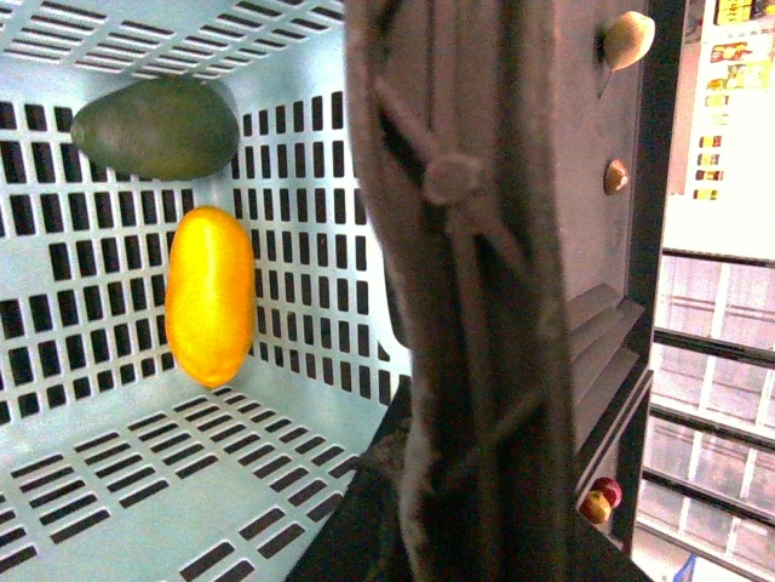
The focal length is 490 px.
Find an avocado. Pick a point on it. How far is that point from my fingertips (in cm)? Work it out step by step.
Where the fingertips would meet: at (429, 399), depth ≈ 10.2 cm
Avocado: at (160, 127), depth ≈ 27.2 cm
Ahead = object depth - fingertip depth = 27.2 - 10.2 = 17.0 cm
Right of the fingertips ≈ -13.7 cm
Down from the fingertips ≈ -11.7 cm
Total distance = sqrt(ahead^2 + right^2 + down^2) = sqrt(17.0^2 + (-13.7)^2 + (-11.7)^2) = 24.8 cm
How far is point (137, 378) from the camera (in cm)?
31.7
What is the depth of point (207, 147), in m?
0.296
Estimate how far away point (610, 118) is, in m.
0.940
